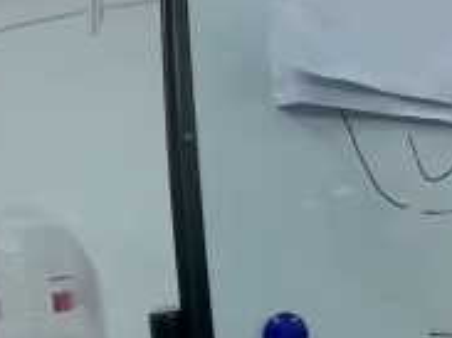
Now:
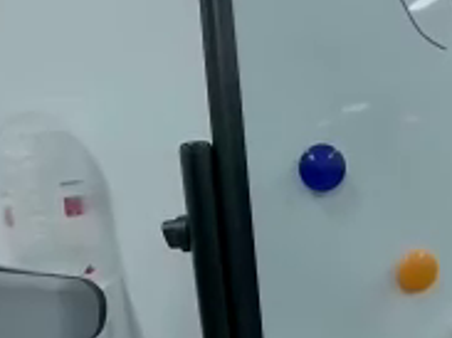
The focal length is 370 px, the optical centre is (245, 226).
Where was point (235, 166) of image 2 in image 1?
[202, 334]
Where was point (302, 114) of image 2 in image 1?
[267, 286]
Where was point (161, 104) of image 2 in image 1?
[152, 203]
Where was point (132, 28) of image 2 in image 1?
[125, 127]
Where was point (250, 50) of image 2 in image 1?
[216, 222]
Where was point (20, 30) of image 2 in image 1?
[19, 123]
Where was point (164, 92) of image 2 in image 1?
[154, 191]
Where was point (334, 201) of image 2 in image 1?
out of view
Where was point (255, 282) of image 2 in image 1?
out of view
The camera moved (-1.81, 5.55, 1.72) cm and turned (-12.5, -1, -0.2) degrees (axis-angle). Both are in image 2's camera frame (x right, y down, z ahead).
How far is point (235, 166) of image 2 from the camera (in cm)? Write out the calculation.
Same point in image 1: (202, 334)
Lens distortion: small
With the camera's turn undone = (202, 334) rotated by (12.5, 1, 0.2) degrees = (210, 250)
Disparity in y = 250 - 166 = 84 px
Pixels from centre = 250 - 226 = 24 px
Depth = (focal length * move down - pixels from centre * move ahead) / disparity = (370 * 5.55 - 24 * 1.72) / 84 = (2053.5 - 41.28) / 84 = 2012.22 / 84 = 24.0 cm
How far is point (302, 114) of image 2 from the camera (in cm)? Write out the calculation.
Same point in image 1: (267, 286)
Lens distortion: small
With the camera's turn undone = (267, 286) rotated by (12.5, 1, 0.2) degrees = (273, 205)
Disparity in y = 205 - 114 = 91 px
Pixels from centre = 205 - 226 = -21 px
Depth = (focal length * move down - pixels from centre * move ahead) / disparity = (370 * 5.55 - (-21) * 1.72) / 91 = (2053.5 - (-36.12)) / 91 = 2089.62 / 91 = 23.0 cm
